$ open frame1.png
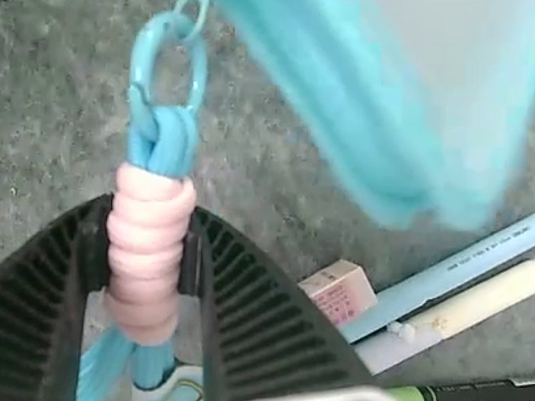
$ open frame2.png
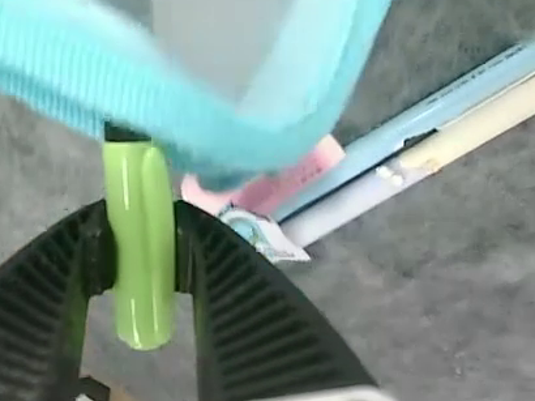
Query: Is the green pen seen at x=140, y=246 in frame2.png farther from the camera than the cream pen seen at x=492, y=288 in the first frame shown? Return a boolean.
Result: False
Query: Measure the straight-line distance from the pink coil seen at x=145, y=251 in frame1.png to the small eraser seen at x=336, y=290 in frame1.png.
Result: 0.114 m
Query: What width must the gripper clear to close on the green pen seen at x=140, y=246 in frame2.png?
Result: 0.012 m
